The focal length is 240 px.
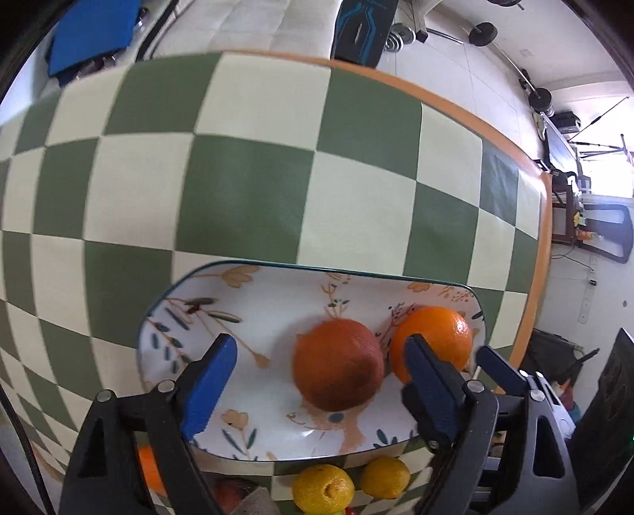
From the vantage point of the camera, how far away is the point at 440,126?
17.3 cm

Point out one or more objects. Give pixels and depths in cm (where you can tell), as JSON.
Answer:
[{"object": "small orange fruit", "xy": [148, 467]}, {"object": "floral platter", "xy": [222, 277], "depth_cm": 12.9}, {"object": "checked tablecloth", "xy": [246, 190], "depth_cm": 14.6}, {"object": "dark reddish orange", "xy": [337, 364], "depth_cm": 13.3}]

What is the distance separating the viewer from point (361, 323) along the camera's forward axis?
161mm

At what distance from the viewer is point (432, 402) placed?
0.086 m

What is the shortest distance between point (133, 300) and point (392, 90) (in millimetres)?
261

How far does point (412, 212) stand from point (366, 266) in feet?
0.191

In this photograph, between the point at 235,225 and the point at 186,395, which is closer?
the point at 186,395

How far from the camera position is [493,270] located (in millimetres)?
221

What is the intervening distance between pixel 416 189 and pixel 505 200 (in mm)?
143

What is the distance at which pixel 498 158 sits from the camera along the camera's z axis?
0.653 feet

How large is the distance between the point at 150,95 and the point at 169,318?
0.161 meters

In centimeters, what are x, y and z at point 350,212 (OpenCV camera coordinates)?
(2.3, -4.0, 16.7)

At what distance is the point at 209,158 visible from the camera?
135 mm

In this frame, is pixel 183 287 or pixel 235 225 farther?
pixel 235 225

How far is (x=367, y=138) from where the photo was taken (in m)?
0.160

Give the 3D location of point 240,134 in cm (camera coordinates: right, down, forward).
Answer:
(-5.2, -8.9, 13.7)

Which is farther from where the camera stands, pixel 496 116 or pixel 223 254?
pixel 496 116

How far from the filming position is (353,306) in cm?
15.6
